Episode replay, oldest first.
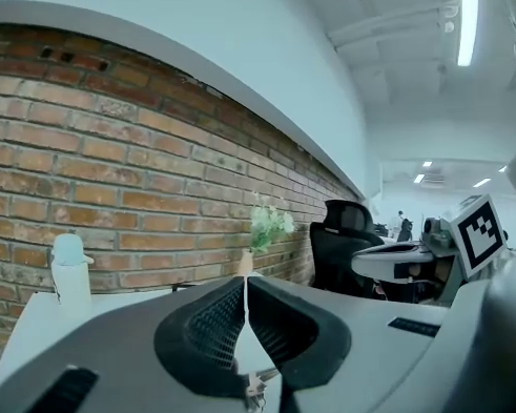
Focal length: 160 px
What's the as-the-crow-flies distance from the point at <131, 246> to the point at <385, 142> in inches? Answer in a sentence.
The 3D distance between the point at <131, 246> and the point at <385, 142> comes to 123.3 inches.
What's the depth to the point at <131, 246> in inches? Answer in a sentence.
The estimated depth of the point at <131, 246> from the camera is 13.7 inches.
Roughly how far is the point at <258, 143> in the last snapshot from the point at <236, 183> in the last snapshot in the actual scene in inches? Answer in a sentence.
Measured point to point, the point at <258, 143> in the last snapshot and the point at <236, 183> in the last snapshot are 8.4 inches apart.
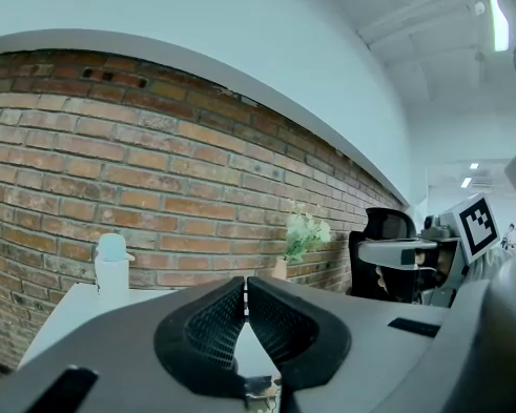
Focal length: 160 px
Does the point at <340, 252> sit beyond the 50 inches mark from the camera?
No
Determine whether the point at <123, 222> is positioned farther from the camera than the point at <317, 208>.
No
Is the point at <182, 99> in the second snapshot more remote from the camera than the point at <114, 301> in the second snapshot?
Yes
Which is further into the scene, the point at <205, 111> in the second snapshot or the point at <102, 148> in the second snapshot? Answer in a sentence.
Depth comparison of the point at <205, 111> in the second snapshot and the point at <102, 148> in the second snapshot: the farther is the point at <205, 111> in the second snapshot.
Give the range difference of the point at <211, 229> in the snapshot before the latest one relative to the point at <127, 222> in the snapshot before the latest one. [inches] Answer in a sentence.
The difference in camera distance, the point at <211, 229> in the snapshot before the latest one minus the point at <127, 222> in the snapshot before the latest one, is 7.7 inches.
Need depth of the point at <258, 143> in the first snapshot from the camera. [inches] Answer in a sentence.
The estimated depth of the point at <258, 143> in the first snapshot from the camera is 26.2 inches.
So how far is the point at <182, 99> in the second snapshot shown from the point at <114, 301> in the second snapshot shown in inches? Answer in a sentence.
The point at <182, 99> in the second snapshot shown and the point at <114, 301> in the second snapshot shown are 23.4 inches apart.
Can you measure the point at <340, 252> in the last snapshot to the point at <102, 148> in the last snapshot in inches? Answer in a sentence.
The 3D distance between the point at <340, 252> in the last snapshot and the point at <102, 148> in the last snapshot comes to 47.6 inches.
